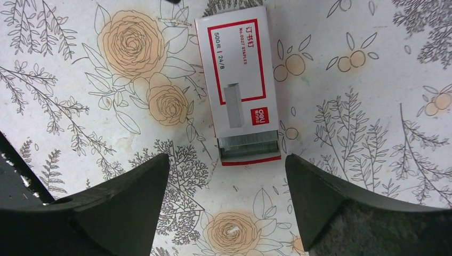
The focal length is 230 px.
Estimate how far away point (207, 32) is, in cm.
12.3
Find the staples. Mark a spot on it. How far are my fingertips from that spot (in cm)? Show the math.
Where the fingertips would meet: at (226, 159), depth ~ 14.9 cm
Staples: at (237, 80), depth ~ 13.0 cm
Ahead = object depth - fingertip depth = 13.0 - 14.9 = -1.9 cm
Right of the fingertips ~ 0.6 cm
Down from the fingertips ~ -4.7 cm
Straight-line distance = sqrt(ahead**2 + right**2 + down**2) = sqrt((-1.9)**2 + 0.6**2 + (-4.7)**2) = 5.1 cm
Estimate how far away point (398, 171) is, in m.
0.155
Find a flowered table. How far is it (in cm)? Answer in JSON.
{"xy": [80, 106], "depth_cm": 15.0}
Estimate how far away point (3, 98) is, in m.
0.150
